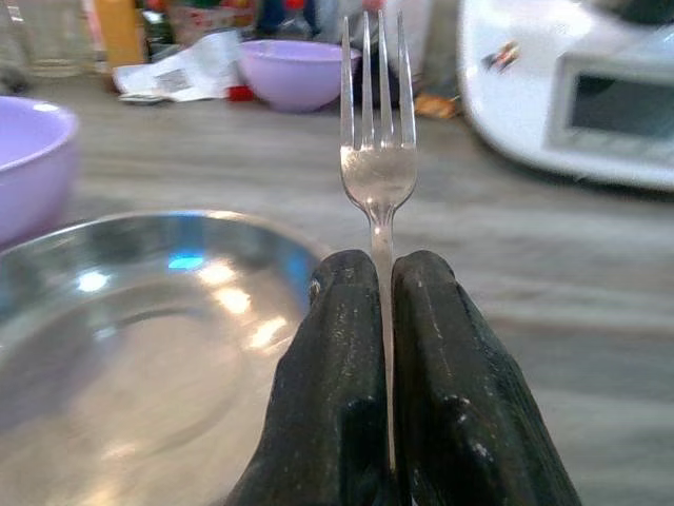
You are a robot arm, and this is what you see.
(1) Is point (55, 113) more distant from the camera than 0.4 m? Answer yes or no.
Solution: no
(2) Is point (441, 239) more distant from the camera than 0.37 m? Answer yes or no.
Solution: no
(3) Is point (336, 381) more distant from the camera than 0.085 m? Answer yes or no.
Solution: no
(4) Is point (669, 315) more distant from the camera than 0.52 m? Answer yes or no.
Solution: no
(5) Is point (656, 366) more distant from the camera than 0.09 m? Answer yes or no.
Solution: yes
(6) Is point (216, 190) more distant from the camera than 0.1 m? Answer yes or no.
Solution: yes
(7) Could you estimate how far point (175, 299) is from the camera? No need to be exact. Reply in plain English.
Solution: The camera is 0.19 m from point (175, 299).
